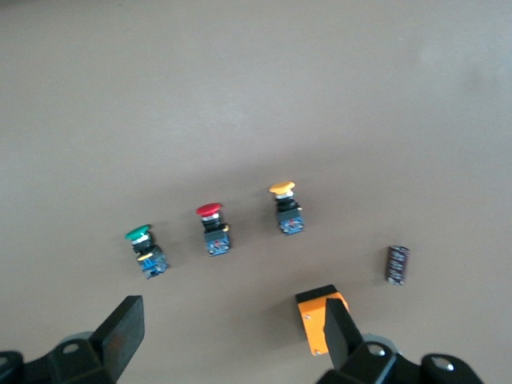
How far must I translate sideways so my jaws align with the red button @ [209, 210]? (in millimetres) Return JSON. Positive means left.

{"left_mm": 61}

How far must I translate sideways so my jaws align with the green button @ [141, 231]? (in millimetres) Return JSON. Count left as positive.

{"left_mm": 166}

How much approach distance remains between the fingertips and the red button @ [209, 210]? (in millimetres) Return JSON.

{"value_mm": 316}

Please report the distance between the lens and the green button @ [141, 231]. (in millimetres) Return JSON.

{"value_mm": 476}

